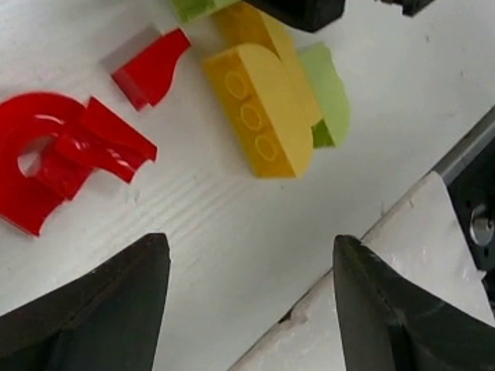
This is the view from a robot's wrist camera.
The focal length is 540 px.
In this picture, how far from the camera is the yellow-orange lego at <255, 93>? 23.2cm
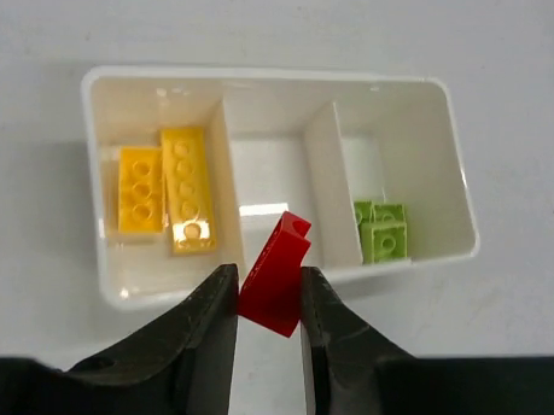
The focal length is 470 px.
In this picture, how far from the camera is the white tray? 40.7cm
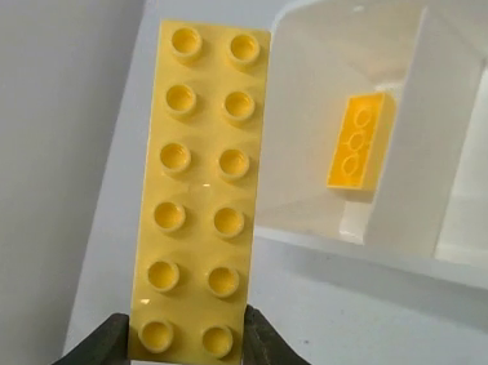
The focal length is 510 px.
In this picture, how far from the camera is the yellow lego at <209, 79>? 13.1cm
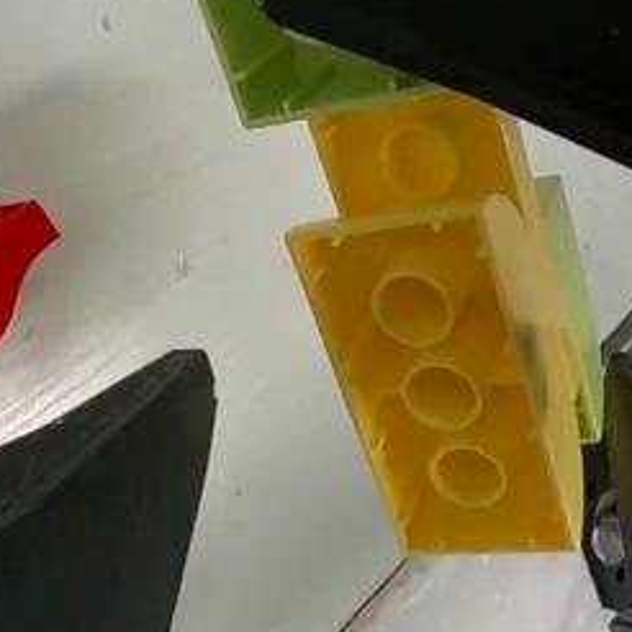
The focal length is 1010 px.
In this picture, how far from the camera is the yellow-orange lego at <440, 314>? 14.7cm
